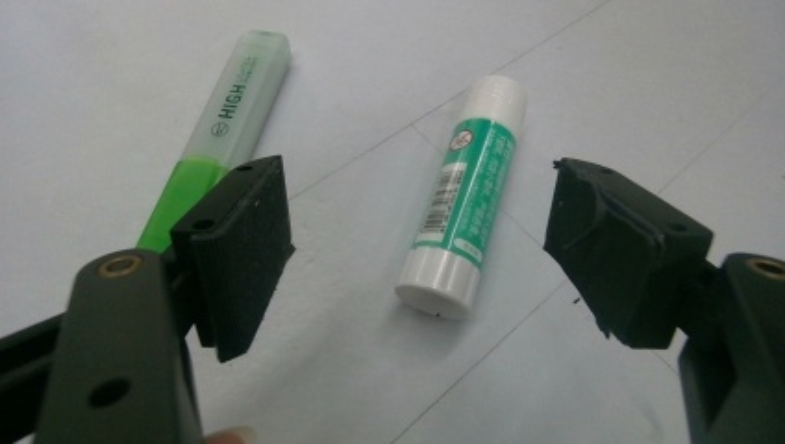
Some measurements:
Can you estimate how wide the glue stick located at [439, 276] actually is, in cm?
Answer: 2.2 cm
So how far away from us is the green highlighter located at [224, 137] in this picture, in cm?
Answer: 15.9 cm
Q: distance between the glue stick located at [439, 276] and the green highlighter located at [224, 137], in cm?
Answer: 10.2 cm
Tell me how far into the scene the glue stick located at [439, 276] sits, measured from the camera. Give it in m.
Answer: 0.122 m
